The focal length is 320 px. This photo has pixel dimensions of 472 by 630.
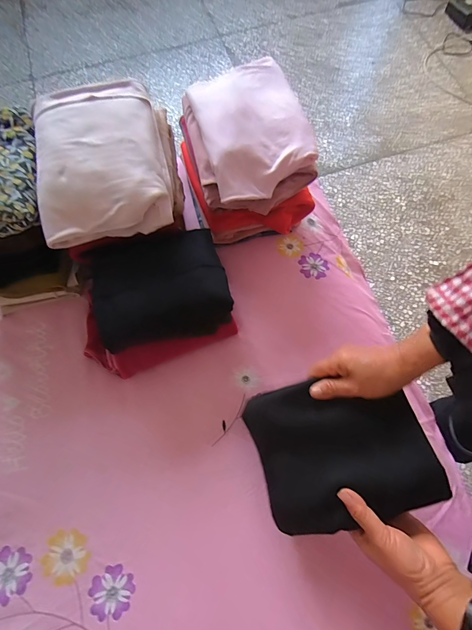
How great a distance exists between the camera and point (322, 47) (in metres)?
1.541

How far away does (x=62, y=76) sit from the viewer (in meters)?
1.452

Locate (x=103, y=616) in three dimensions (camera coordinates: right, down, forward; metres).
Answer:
(-0.182, 0.416, 0.442)

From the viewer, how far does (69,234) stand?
0.457 metres

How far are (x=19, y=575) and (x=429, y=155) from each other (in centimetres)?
178.8

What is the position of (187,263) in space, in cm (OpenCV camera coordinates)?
(-7.3, -7.7, 48.3)

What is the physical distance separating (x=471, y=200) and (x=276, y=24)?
48.54 inches

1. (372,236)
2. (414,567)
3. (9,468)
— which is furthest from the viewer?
(372,236)

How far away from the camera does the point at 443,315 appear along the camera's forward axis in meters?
0.334

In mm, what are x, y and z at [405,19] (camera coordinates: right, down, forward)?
(846, -1470, 1595)

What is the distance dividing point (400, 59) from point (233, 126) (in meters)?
1.592

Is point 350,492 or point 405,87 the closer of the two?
point 350,492

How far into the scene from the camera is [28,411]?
1.746 ft

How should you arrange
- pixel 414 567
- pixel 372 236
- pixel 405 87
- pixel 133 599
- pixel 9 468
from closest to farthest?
pixel 414 567
pixel 133 599
pixel 9 468
pixel 372 236
pixel 405 87

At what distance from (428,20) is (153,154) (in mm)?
1962

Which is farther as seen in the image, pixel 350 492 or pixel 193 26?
pixel 193 26

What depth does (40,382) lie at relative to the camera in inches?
21.59

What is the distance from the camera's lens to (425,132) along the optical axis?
1.389 metres

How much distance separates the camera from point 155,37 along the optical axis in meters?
1.537

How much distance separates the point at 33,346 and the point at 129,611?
433 mm

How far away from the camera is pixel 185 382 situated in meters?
0.558

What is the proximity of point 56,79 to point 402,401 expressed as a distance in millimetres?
1869

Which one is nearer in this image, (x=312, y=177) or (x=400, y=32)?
(x=312, y=177)
